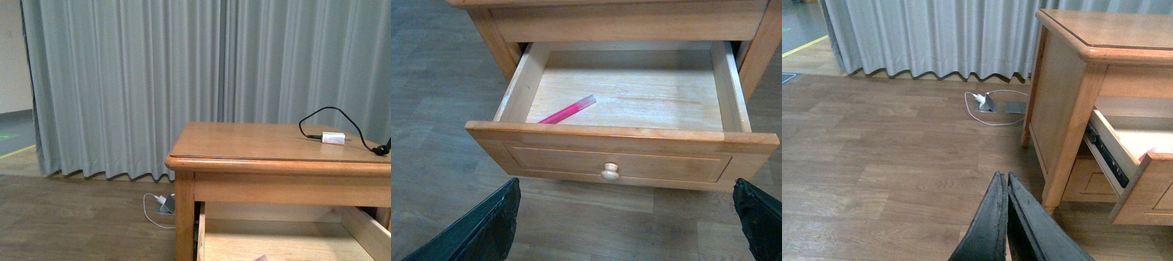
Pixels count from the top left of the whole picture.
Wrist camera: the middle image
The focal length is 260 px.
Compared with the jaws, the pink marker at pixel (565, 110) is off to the left.
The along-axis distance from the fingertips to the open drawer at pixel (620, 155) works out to 191 mm.
